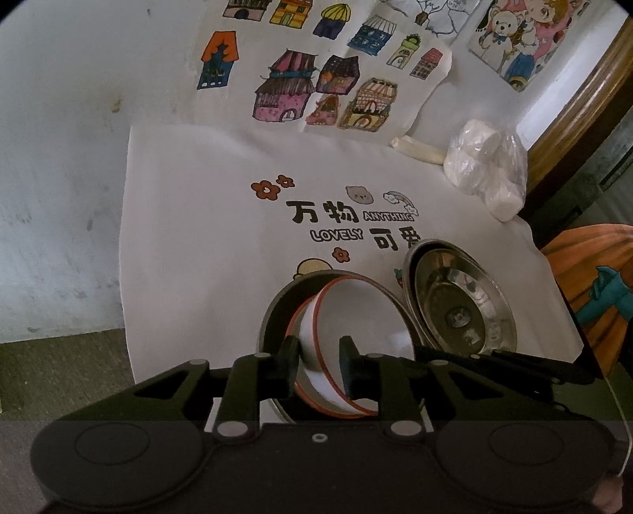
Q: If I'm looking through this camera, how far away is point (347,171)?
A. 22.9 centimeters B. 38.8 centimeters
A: B
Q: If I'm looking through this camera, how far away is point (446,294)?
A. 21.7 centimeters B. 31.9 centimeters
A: B
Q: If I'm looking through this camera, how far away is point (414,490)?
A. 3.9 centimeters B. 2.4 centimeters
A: A
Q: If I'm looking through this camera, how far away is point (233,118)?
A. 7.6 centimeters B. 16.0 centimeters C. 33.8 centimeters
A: C
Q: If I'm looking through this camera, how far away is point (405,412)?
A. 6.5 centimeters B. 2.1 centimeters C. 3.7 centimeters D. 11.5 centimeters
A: A
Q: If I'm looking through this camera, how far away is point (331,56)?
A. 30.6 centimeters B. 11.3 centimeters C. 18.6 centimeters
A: A
